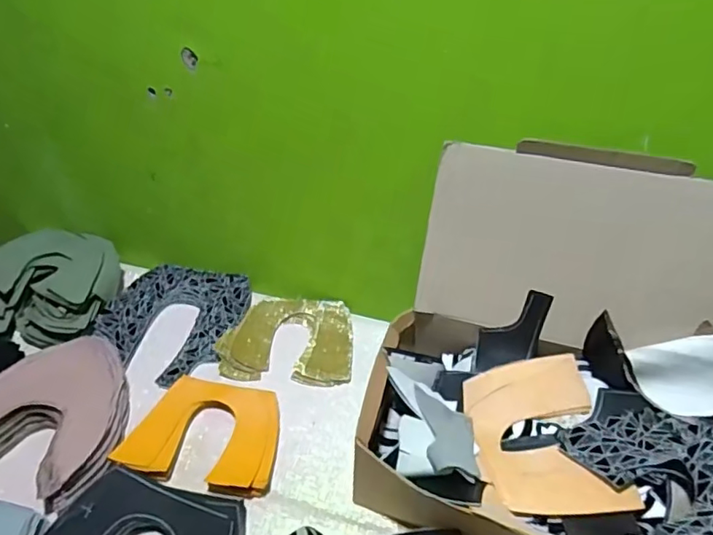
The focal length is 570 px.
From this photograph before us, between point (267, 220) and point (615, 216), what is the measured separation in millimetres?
417

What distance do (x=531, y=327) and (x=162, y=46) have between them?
0.506 m

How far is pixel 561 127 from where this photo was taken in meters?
0.552

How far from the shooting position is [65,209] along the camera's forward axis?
0.843 m

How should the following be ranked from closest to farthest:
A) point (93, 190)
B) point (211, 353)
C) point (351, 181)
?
point (351, 181)
point (211, 353)
point (93, 190)

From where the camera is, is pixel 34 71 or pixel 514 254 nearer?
pixel 514 254

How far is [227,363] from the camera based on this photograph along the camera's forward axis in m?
0.716

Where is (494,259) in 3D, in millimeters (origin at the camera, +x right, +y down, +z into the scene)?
(148, -9, 614)

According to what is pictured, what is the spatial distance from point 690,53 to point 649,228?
15.8 cm

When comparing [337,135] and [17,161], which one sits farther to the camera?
[17,161]

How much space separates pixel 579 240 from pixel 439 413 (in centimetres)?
22.5

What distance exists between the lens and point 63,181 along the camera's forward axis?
2.666 ft

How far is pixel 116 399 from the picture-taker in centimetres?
64.5

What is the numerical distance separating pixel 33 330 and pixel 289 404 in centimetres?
35.3

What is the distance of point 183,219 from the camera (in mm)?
791

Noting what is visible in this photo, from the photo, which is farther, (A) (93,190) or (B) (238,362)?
(A) (93,190)

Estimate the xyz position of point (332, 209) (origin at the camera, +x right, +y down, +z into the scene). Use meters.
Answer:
(-0.029, -0.071, 0.702)

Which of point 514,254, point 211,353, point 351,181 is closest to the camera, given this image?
point 514,254

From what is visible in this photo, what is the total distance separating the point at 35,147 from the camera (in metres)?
0.783

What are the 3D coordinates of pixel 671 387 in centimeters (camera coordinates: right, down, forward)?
(30.7, 11.7, 55.8)

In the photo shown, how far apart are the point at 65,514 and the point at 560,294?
1.789 ft

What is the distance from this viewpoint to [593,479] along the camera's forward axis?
1.690 feet

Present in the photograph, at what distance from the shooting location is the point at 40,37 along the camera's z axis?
0.675 m
